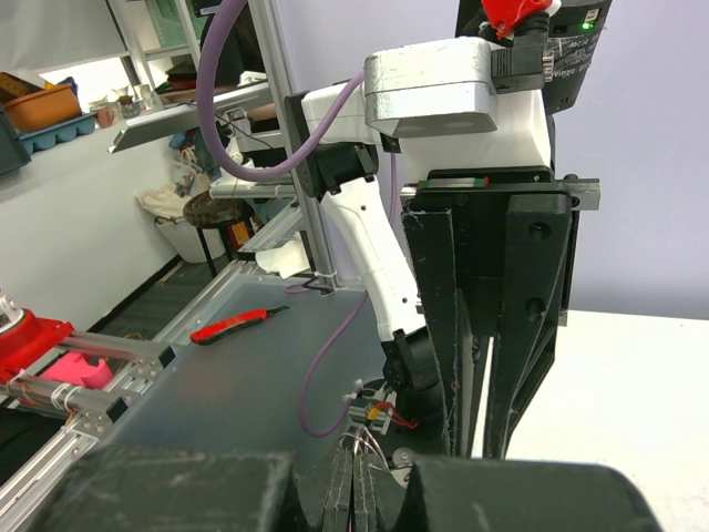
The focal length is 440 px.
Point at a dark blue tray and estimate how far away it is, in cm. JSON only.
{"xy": [50, 133], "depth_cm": 178.4}
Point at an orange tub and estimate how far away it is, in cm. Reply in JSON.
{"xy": [39, 105], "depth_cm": 173.1}
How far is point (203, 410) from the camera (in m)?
0.653
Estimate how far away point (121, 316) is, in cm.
222.9
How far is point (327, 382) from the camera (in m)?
0.663
